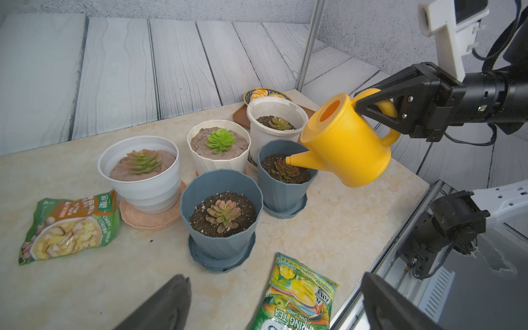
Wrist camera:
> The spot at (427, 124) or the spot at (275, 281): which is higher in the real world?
the spot at (427, 124)
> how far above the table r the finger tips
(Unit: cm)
approx. 29.3 cm
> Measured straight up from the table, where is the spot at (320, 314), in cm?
approx. 2.7 cm
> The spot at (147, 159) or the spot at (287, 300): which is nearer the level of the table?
the spot at (287, 300)
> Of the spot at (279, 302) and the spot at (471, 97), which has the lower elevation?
the spot at (279, 302)
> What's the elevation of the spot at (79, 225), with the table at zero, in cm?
approx. 1.7 cm
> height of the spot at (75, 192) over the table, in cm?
approx. 0.0 cm
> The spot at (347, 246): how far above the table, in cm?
approx. 0.0 cm
